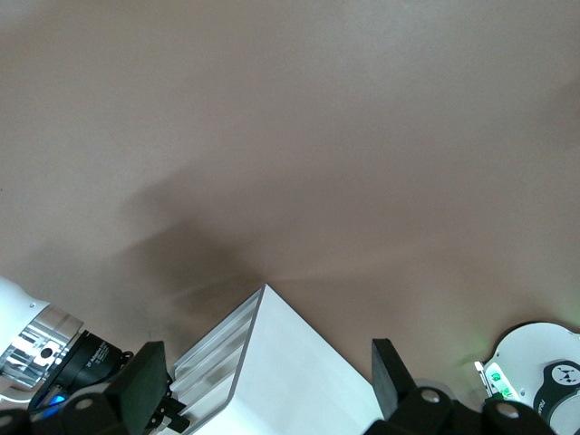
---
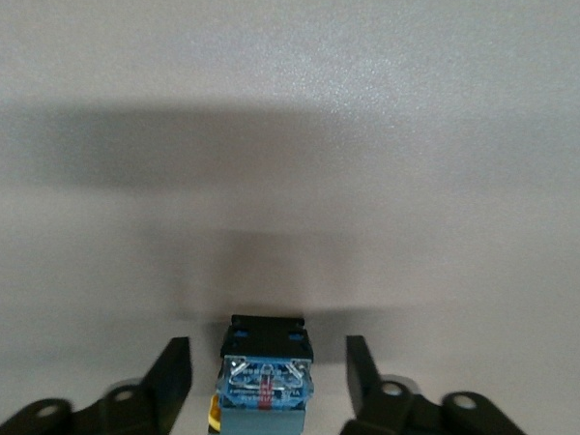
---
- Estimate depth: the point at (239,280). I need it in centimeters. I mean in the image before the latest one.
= 64.9
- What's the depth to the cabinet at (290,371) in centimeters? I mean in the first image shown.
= 49.9
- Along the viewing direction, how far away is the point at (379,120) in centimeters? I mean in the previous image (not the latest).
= 54.0
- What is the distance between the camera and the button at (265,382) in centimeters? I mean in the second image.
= 13.7
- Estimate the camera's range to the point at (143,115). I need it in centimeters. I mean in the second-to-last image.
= 56.7
